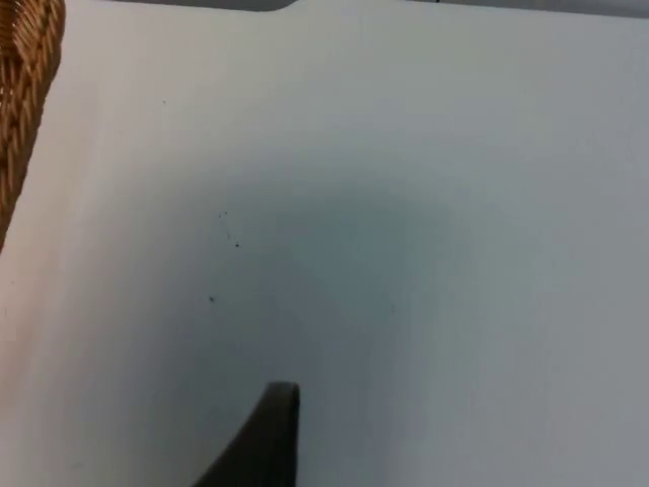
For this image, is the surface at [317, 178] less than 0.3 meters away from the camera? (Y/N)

N

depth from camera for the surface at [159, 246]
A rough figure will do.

Its depth is about 0.47 meters.

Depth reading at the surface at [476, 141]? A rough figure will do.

Its depth is about 0.53 meters.

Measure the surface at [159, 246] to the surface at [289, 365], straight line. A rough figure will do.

About 0.14 meters apart.

